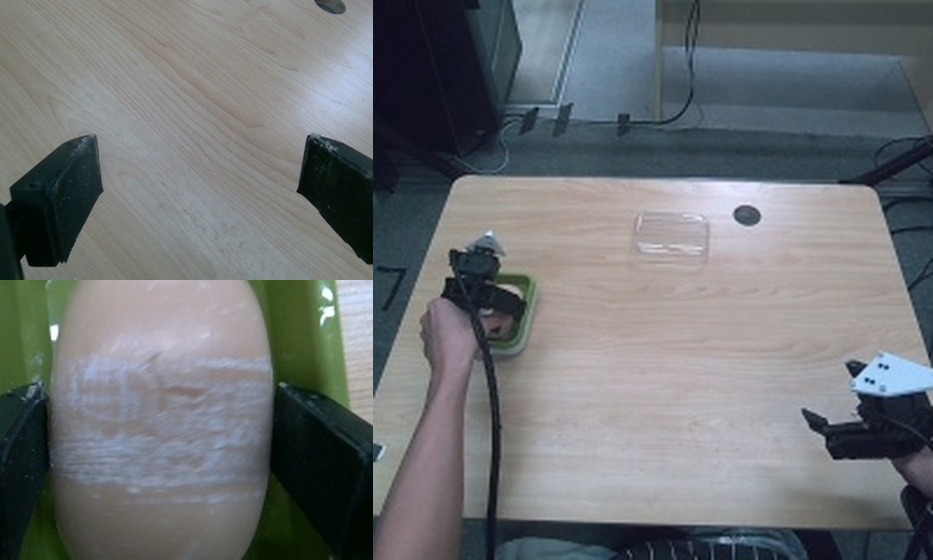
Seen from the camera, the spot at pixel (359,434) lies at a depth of 0.075 m.
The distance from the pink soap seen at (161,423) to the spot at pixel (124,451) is 0.009 m.
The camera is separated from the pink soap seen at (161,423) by 0.075 m.
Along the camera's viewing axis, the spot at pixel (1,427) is 0.068 m out.
